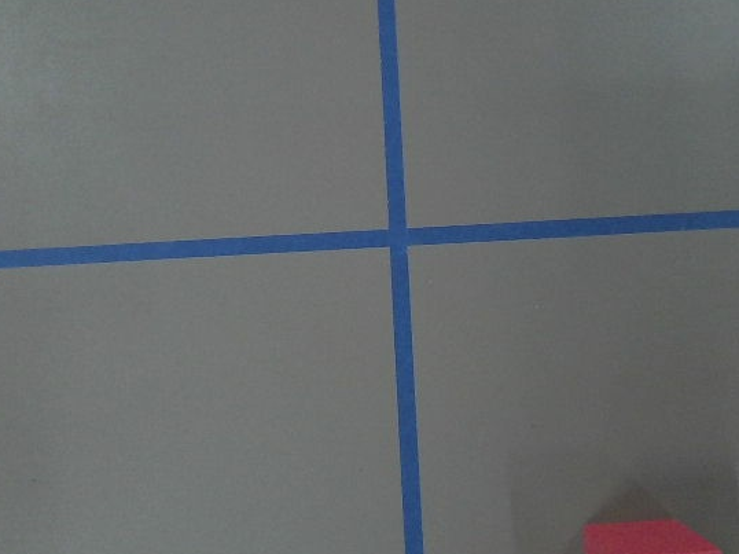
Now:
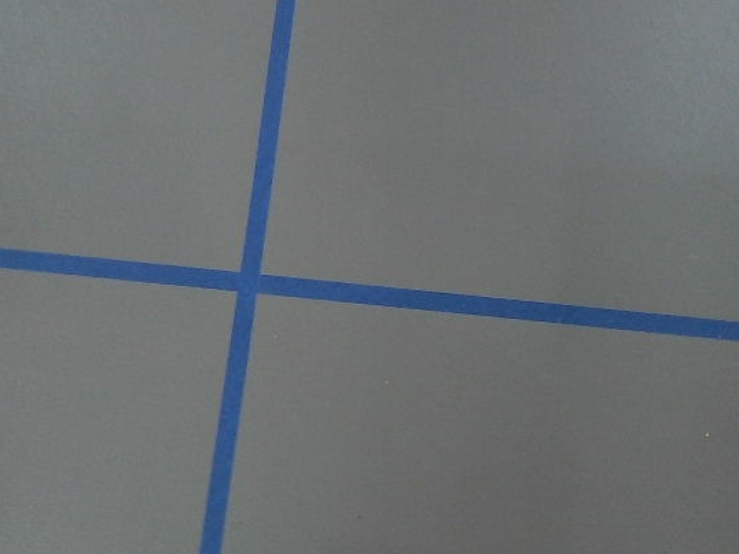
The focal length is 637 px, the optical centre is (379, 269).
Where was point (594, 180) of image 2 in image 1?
[694, 95]
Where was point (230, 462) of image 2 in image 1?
[411, 396]
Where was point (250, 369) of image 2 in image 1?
[414, 313]
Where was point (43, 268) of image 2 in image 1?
[216, 254]
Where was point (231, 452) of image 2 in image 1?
[411, 388]
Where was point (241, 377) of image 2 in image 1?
[407, 321]
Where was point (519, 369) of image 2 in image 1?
[653, 275]
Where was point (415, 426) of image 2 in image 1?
[569, 340]
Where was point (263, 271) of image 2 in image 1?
[408, 225]
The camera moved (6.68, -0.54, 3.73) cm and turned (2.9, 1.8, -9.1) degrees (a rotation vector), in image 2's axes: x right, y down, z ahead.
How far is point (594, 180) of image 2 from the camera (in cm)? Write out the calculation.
Same point in image 1: (694, 95)
Lens distortion: small
Corrected for the turn = (694, 95) rotated by (-2.9, -1.8, 9.1) degrees = (687, 180)
Parallax in x = 687 - 594 = 93 px
Pixels from centre = 687 - 379 = 308 px
Depth = (focal length × move right - pixels from centre × move ahead) / parallax = (637 × 6.68 - 308 × 3.73) / 93 = (4255.16 - 1148.84) / 93 = 3106.32 / 93 = 33.4 cm
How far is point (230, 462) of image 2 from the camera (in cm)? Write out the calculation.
Same point in image 1: (411, 396)
Lens distortion: small
Corrected for the turn = (411, 396) rotated by (-2.9, -1.8, 9.1) degrees = (368, 432)
Parallax in x = 368 - 230 = 138 px
Pixels from centre = 368 - 379 = -11 px
Depth = (focal length × move right - pixels from centre × move ahead) / parallax = (637 × 6.68 - (-11) × 3.73) / 138 = (4255.16 - (-41.03)) / 138 = 4296.19 / 138 = 31.1 cm
